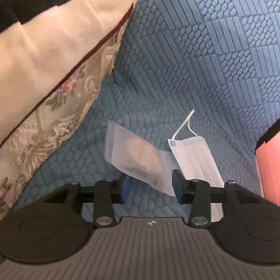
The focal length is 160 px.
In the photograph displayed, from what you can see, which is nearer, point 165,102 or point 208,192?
point 208,192

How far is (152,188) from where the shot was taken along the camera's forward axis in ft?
0.662

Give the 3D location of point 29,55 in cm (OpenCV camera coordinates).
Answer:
(-8.8, -6.4, 9.1)

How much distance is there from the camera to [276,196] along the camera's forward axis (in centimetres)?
20.8

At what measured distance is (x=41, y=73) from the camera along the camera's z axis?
0.352 feet

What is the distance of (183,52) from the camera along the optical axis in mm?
235

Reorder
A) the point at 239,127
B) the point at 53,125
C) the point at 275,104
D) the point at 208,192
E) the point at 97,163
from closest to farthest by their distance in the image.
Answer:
the point at 208,192 < the point at 53,125 < the point at 97,163 < the point at 275,104 < the point at 239,127

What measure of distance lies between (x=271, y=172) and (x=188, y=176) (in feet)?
0.649

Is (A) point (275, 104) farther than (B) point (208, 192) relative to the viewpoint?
Yes

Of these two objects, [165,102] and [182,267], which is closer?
[182,267]

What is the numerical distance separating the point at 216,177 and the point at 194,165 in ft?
0.145

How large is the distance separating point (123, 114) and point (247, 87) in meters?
0.233

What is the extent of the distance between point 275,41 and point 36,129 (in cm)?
35.9

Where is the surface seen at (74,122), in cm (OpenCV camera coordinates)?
(-9.0, -2.4, 20.9)

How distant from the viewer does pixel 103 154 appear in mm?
212

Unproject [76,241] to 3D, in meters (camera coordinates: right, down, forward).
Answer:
(-0.025, 0.039, 0.049)

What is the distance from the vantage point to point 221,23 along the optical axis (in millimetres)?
176

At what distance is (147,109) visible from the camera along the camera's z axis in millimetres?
282

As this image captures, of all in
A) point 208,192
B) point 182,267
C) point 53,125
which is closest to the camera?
point 182,267

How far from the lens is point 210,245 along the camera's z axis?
45mm

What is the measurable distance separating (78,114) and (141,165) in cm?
11.2

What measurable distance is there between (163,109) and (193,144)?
85 millimetres

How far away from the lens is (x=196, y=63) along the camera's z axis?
24.4 cm
